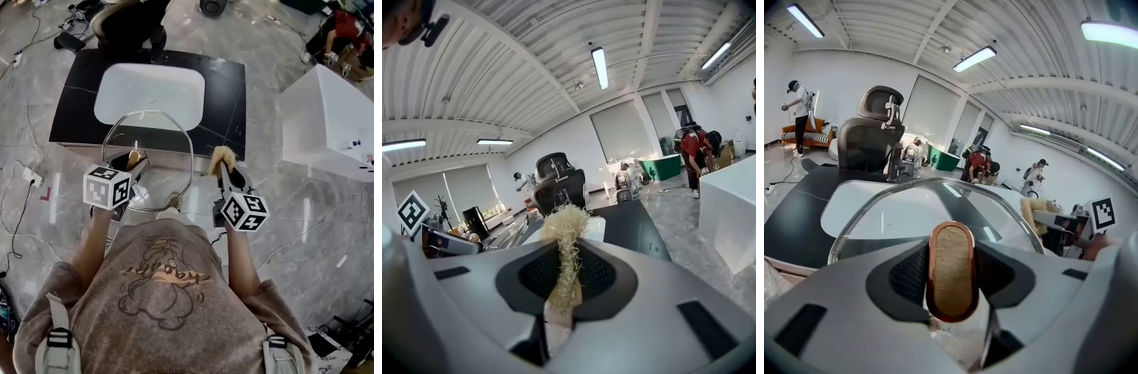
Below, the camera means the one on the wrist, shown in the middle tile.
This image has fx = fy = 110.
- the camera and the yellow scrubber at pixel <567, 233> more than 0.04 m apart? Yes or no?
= Yes
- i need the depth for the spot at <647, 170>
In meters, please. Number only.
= 2.60
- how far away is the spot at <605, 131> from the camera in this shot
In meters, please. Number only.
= 3.11
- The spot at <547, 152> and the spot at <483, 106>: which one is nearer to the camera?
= spot at <483, 106>
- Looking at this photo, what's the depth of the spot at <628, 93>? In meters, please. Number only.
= 2.51
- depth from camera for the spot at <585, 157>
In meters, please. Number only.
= 3.47
